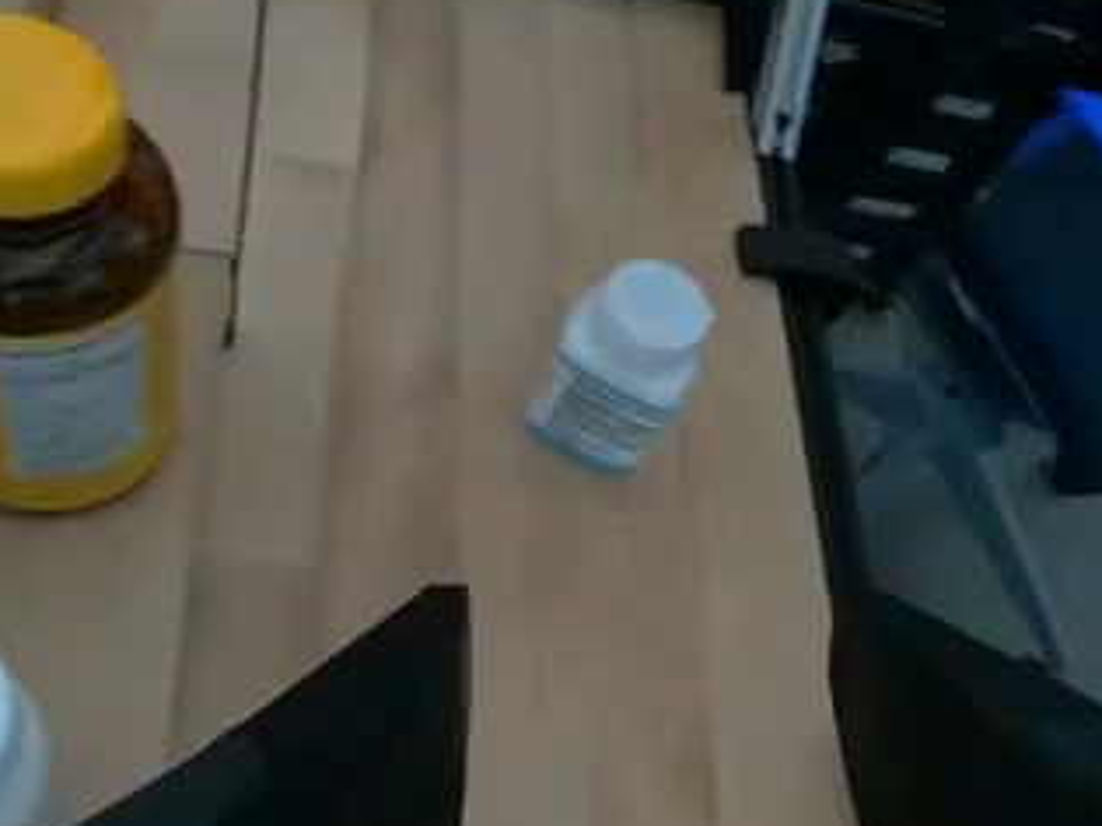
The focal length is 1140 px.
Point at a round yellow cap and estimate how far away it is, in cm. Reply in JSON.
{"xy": [5, 103], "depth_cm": 23.5}
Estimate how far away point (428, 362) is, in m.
0.450
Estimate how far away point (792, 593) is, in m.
0.445
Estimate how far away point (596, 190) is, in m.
0.525
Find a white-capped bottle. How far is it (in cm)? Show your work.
Position in the image: (634, 334)
Edges: (565, 334), (687, 395)
Apparent span = sqrt((687 - 565)^2 + (395 - 334)^2) = 136 px
True span ≈ 4.8 cm
Distance = focal length * true span / apparent span = 1140 * 4.8 / 136 = 40.2 cm
